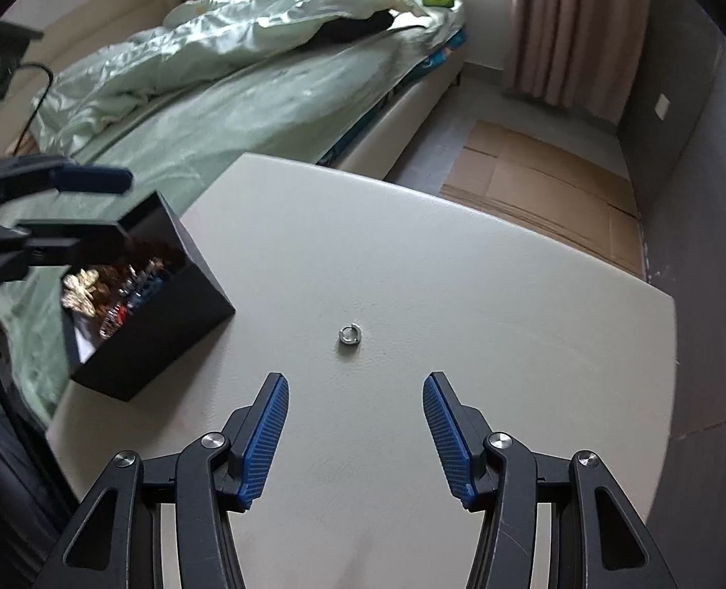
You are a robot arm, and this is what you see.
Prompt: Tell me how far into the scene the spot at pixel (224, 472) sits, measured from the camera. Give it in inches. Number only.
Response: 2.4

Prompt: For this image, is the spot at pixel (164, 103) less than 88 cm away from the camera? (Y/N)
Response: Y.

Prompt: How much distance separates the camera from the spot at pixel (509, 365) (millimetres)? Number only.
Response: 167

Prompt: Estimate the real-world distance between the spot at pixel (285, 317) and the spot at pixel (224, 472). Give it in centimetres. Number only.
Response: 14.0

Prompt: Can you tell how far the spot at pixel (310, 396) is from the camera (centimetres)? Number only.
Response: 17.1

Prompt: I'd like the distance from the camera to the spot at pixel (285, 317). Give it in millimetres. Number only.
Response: 198

